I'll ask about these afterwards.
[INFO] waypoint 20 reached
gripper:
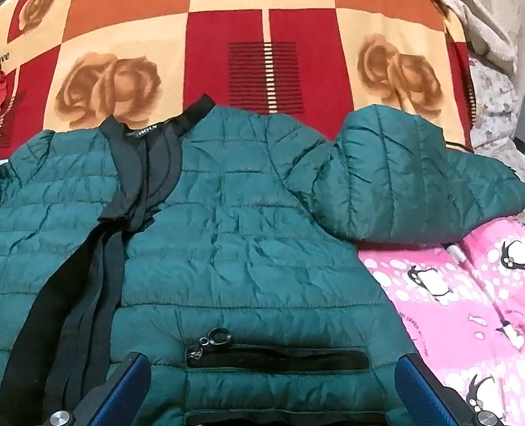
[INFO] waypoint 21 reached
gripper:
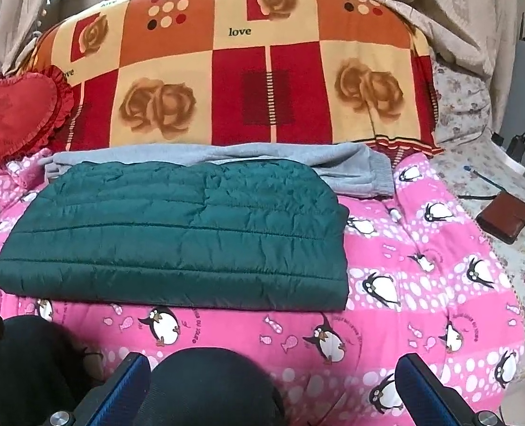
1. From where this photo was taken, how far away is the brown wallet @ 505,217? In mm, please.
It's 394 mm away.
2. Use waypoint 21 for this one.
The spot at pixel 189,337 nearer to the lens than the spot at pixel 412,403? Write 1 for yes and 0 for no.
0
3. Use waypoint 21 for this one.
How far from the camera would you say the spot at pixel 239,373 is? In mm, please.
The depth is 217 mm.
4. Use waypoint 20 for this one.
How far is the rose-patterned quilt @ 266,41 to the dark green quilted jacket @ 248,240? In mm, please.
Roughly 377 mm in a straight line.
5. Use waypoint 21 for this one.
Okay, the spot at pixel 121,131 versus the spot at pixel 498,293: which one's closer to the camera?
The spot at pixel 498,293 sits closer.
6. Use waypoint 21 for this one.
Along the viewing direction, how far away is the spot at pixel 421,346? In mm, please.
It's about 281 mm away.
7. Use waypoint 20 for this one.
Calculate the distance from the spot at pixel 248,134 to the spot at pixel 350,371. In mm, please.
Just about 308 mm.
